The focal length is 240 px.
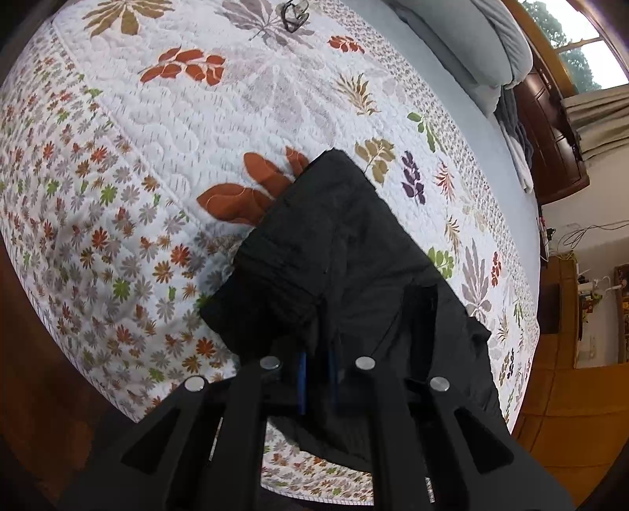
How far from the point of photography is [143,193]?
125mm

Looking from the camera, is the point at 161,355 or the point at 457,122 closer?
the point at 161,355

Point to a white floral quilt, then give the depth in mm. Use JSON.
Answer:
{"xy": [165, 130], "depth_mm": 135}

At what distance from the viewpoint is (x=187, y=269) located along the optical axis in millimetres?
139

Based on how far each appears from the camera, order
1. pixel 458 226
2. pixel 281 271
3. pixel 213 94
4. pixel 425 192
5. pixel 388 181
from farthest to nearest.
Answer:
1. pixel 458 226
2. pixel 425 192
3. pixel 388 181
4. pixel 213 94
5. pixel 281 271

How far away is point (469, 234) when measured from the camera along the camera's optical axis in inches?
16.58

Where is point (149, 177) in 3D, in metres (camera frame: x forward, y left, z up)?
(0.128, 0.113, 0.055)

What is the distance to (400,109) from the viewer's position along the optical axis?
13.44 inches

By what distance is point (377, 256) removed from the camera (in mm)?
167

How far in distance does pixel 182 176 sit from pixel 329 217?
10.5cm

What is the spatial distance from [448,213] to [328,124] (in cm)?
26.8

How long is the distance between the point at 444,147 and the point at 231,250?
483mm

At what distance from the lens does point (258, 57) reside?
19.2 cm

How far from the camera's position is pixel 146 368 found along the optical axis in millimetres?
121

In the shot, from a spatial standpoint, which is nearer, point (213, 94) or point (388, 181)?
point (213, 94)

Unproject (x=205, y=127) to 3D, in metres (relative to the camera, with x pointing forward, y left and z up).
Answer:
(0.153, 0.086, 0.101)

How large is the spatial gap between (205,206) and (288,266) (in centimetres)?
7.8

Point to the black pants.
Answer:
[346,251]

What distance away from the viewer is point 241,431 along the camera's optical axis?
0.046 meters
